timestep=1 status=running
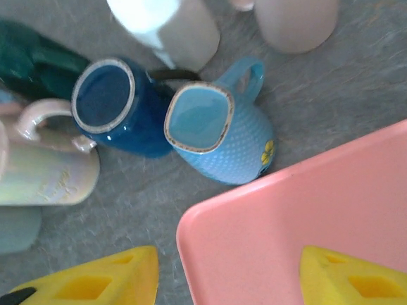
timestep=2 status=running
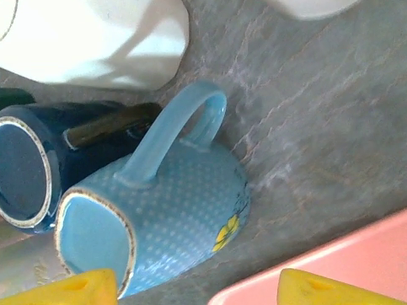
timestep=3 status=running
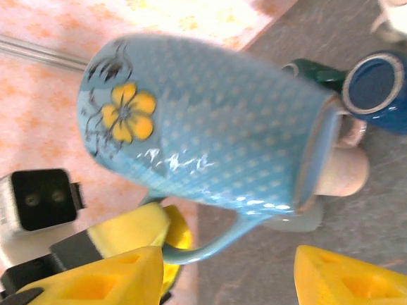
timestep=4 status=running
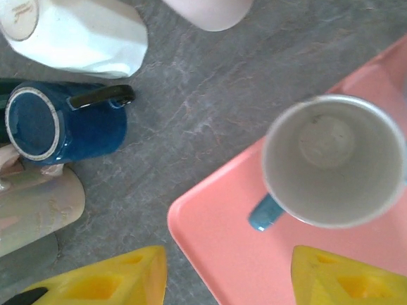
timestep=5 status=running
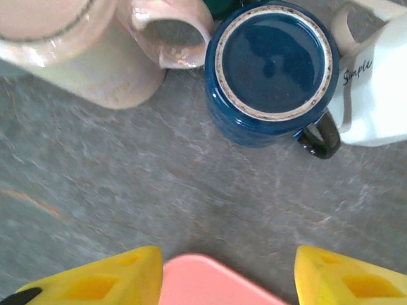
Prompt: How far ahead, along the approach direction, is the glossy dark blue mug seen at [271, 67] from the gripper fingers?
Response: Roughly 10.1 centimeters ahead of the tips.

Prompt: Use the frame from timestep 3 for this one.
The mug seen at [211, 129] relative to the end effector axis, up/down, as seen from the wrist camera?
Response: About 3.7 centimeters up.

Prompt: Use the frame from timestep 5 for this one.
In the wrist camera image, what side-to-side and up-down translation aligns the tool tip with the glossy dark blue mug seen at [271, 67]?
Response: Adjust 2.5 centimeters to the right and 4.8 centimeters up.

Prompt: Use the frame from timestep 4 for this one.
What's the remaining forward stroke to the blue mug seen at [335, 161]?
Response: Around 15.9 centimeters forward.

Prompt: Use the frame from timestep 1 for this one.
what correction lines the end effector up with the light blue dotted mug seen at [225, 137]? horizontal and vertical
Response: Move 0.2 centimeters to the left and 0.3 centimeters up.

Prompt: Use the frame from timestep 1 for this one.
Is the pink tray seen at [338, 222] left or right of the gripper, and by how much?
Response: Approximately 9.8 centimeters to the right.

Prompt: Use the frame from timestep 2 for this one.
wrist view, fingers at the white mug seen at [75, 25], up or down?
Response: It has to go up to point at the white mug seen at [75, 25].

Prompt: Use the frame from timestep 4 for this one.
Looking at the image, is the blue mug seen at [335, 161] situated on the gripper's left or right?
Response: Right.

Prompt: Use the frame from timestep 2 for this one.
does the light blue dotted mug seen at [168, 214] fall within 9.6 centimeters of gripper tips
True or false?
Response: True

